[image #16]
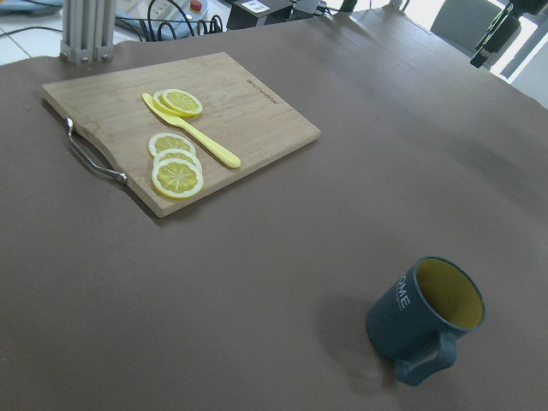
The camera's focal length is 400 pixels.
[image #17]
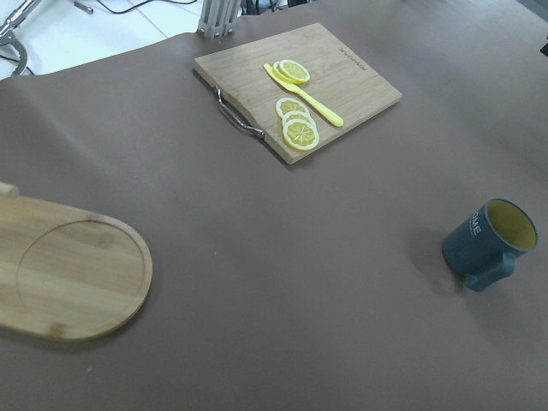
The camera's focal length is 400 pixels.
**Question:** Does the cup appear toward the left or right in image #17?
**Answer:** right

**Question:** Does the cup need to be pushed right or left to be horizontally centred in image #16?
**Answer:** left

